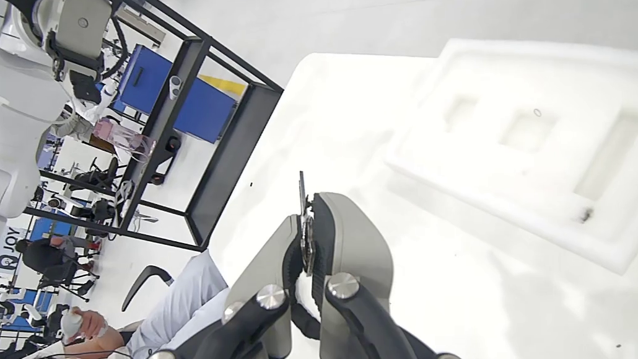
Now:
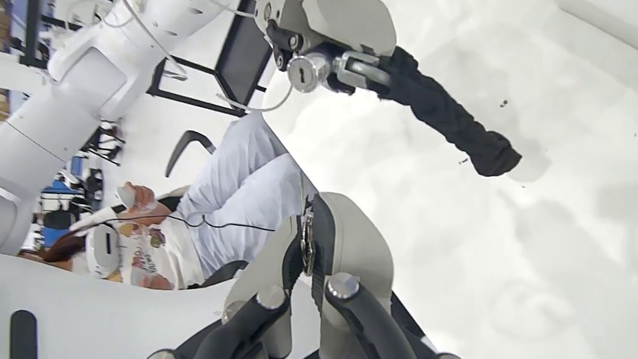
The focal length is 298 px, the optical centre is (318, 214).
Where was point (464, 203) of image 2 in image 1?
hidden
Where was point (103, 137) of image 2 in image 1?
[78, 272]
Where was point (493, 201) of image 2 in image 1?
hidden
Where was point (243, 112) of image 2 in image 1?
[204, 248]
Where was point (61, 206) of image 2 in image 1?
[14, 344]
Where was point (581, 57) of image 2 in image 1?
[413, 201]
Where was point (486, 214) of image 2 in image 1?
hidden
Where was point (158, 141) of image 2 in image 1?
[131, 276]
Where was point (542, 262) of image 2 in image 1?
out of view
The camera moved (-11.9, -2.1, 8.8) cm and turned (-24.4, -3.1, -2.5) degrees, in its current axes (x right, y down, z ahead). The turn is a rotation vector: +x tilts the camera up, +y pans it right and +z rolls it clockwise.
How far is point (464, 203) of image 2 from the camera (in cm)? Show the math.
Match in image 1: hidden, so can't triangulate
Estimated depth ≈ 39.6 cm
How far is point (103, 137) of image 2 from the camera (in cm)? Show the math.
Match in image 1: (78, 272)
Lens distortion: too large to triangulate
Estimated depth ≈ 424.9 cm
